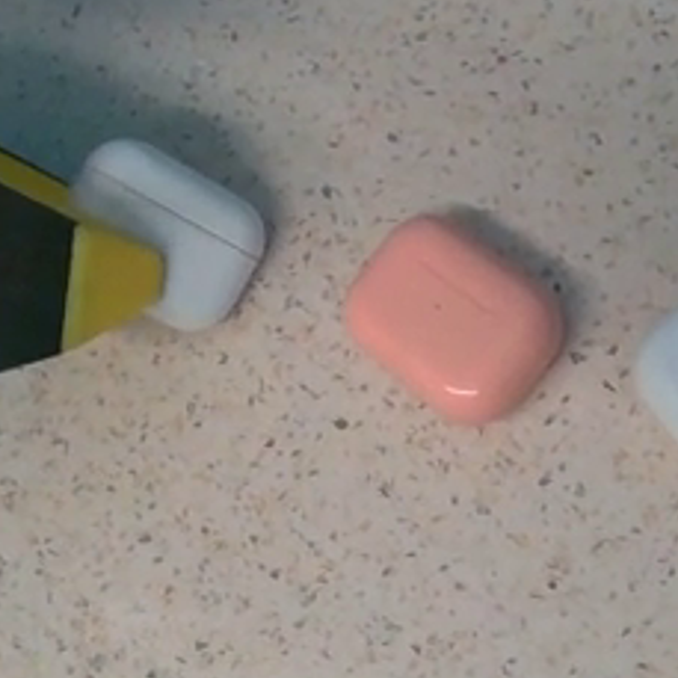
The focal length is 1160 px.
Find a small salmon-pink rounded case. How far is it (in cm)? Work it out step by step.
Location: (451, 318)
Opposite edges: (370, 257), (536, 382)
Apparent size = √((536 − 370)² + (382 − 257)²) = 208 px
Real size ≈ 5.9 cm
Distance = focal length × real size ÷ apparent size = 1160 × 5.9 ÷ 208 = 32.9 cm
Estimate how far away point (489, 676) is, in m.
0.299
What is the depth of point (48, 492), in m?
0.366
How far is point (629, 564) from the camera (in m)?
0.295
